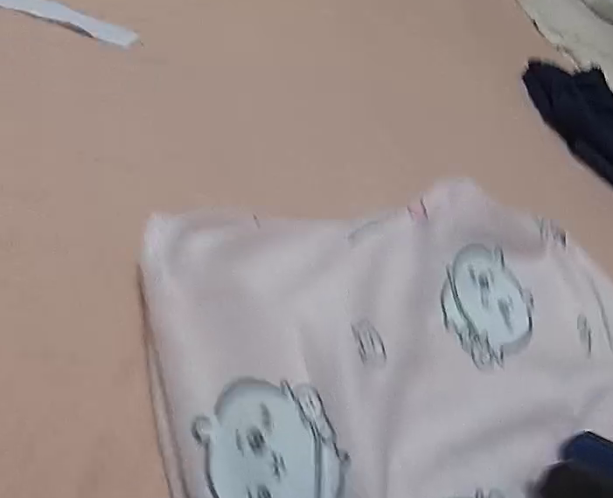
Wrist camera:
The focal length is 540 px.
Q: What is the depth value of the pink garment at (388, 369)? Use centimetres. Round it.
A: 15
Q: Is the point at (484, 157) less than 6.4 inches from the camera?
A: no
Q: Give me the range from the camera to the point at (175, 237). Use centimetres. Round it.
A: 15
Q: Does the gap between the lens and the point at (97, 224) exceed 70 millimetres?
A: yes
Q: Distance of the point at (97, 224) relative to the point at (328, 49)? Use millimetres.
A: 201
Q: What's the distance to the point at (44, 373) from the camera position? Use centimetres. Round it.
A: 12
